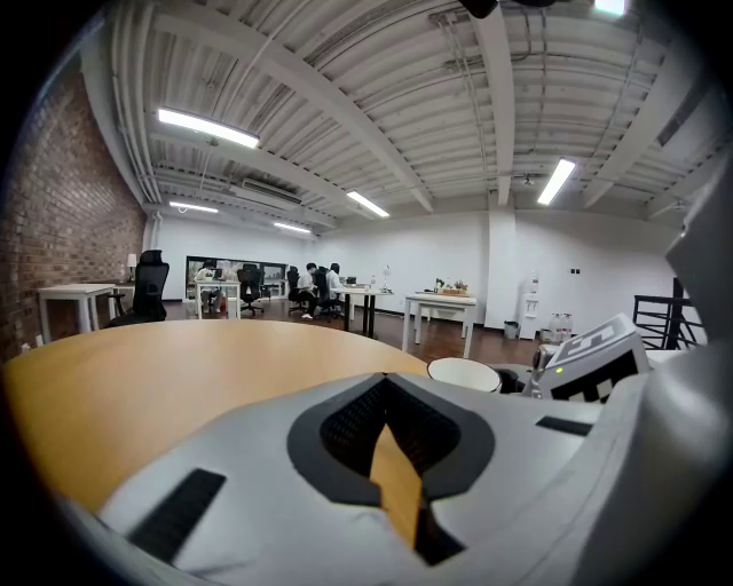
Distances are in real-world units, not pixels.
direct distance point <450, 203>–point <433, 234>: 0.79 m
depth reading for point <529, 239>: 2.62 m
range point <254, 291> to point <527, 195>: 5.71 m
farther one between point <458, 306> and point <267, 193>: Point <267, 193>
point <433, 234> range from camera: 3.59 m
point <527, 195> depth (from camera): 2.52 m
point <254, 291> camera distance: 2.95 m
